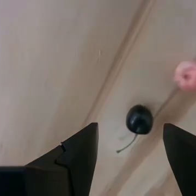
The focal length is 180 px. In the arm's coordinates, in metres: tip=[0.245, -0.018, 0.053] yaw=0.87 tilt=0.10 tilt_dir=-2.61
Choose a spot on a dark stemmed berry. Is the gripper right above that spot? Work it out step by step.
Dark stemmed berry: at (139, 119)
Going straight down, the gripper lands at: (132, 100)
Gap right in the picture: about 0.006 m
Gap up in the picture: about -0.009 m
Picture right, in the arm's axes = (cos(yaw), sin(yaw)) = (cos(0.87), sin(0.87)) = (0.645, 0.764)
Picture up, in the arm's axes = (-sin(yaw), cos(yaw)) = (-0.764, 0.645)
Move = gap right * picture right + gap up * picture up = 0.006 * (0.645, 0.764) + (-0.009) * (-0.764, 0.645) = (0.011, -0.001) m
Goal = tip + move = (0.245, -0.018) + (0.011, -0.001) = (0.256, -0.019) m
Distance to move = sqrt(0.011^2 + (-0.001)^2) = 0.011 m
Lined up (within 0.02 m)? 0.011 < 0.02, so yes
